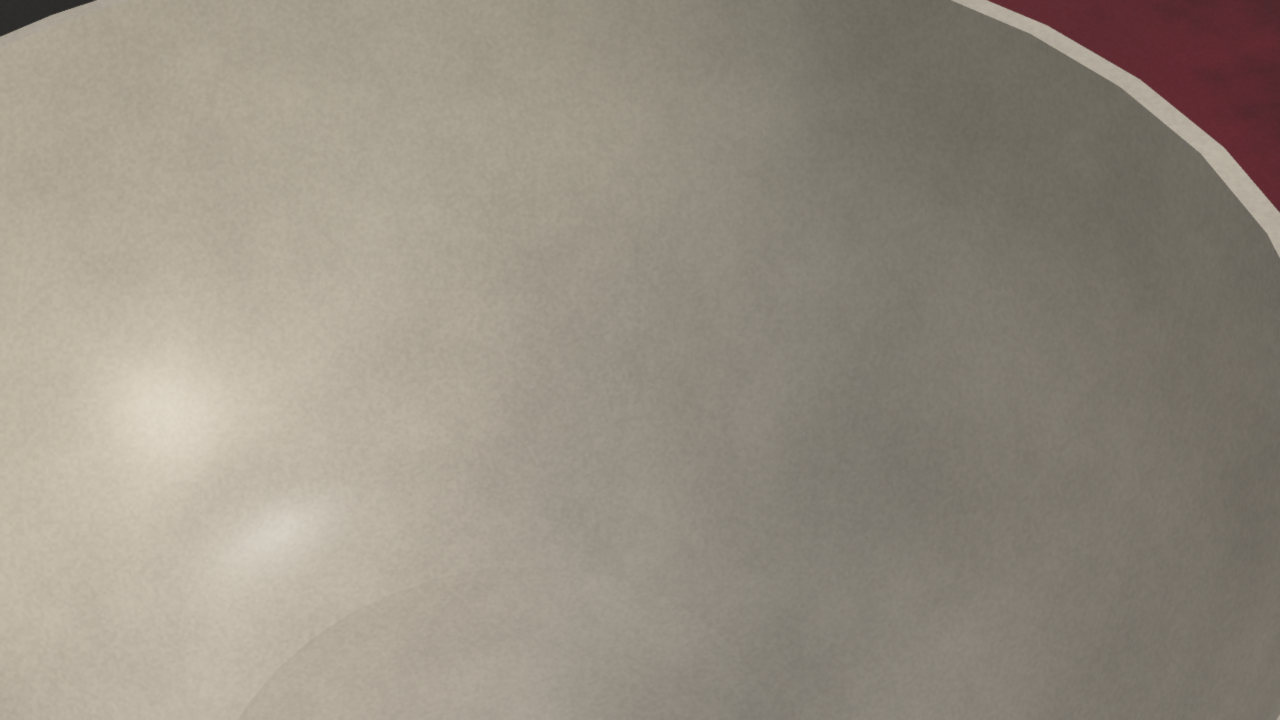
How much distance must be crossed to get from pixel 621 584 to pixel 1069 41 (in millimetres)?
99

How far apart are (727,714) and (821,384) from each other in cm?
5.0

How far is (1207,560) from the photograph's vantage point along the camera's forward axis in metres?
0.197

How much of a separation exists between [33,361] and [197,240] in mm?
30

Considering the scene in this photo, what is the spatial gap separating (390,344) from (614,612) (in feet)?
0.180

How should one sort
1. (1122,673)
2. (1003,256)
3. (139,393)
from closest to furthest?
(1122,673) → (1003,256) → (139,393)

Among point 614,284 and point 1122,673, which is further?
point 614,284

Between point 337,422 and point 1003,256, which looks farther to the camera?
point 337,422

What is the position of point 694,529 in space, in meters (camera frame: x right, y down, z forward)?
(0.008, 0.025, 0.263)

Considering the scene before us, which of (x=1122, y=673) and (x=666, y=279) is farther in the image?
(x=666, y=279)

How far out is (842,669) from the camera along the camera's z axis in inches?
9.49

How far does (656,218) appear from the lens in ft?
0.884

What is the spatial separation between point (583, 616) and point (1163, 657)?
0.289 ft

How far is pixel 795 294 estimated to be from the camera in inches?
10.32

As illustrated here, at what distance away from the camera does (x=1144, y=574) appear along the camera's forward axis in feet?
0.682

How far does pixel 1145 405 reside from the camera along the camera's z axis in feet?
0.707

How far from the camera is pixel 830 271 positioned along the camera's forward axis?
0.848 ft

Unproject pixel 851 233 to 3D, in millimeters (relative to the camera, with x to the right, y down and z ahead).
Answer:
(30, -18, 256)

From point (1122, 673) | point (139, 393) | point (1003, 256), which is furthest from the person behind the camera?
point (139, 393)

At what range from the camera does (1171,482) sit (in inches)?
8.21

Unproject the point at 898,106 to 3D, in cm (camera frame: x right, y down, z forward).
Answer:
(3.6, -3.5, 24.6)

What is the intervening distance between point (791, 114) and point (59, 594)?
4.83 inches

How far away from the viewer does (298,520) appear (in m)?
0.266
